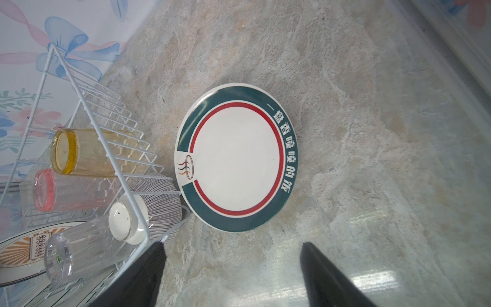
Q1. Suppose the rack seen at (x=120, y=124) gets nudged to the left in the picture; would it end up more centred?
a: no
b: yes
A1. a

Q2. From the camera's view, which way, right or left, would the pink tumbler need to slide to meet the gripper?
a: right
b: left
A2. a

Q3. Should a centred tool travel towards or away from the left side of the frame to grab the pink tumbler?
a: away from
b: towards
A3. b

